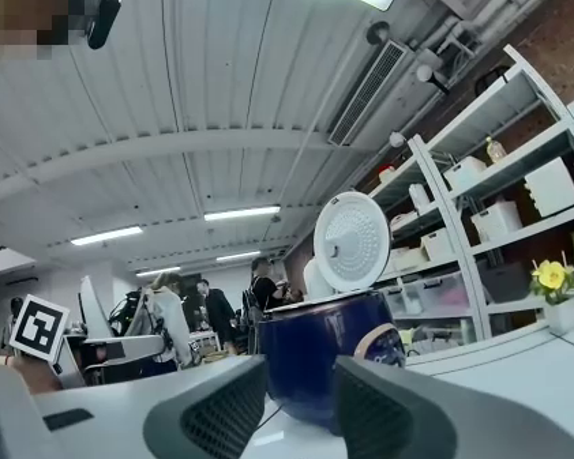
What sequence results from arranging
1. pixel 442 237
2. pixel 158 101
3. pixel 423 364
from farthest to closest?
pixel 158 101
pixel 442 237
pixel 423 364

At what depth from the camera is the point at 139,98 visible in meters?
1.45

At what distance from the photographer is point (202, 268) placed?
209.97 inches

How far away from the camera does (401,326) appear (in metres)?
1.74

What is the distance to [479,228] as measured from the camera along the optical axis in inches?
43.33

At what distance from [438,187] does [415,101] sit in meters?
1.08

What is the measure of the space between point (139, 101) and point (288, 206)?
10.080ft

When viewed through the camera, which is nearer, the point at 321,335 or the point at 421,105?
the point at 321,335

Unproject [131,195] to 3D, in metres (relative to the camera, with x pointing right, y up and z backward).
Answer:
(-2.161, 0.527, -2.534)

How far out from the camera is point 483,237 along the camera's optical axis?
1051 millimetres

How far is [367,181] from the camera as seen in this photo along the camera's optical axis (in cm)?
289.0

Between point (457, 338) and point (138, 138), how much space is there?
3325mm

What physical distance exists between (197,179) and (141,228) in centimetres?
111.7

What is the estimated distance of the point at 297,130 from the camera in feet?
7.68

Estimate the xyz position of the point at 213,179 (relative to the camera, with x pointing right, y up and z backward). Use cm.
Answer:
(-102.2, 71.5, -280.5)

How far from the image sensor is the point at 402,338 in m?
1.50

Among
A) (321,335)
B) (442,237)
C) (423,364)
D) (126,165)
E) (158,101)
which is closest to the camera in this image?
(321,335)

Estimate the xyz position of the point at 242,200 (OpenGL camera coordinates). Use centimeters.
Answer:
(-77.9, 50.3, -356.4)

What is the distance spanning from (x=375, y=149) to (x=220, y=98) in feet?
6.04

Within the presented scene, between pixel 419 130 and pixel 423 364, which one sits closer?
pixel 423 364

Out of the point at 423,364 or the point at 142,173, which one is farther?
the point at 142,173

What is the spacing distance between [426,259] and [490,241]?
0.60 m

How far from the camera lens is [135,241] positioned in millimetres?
3713
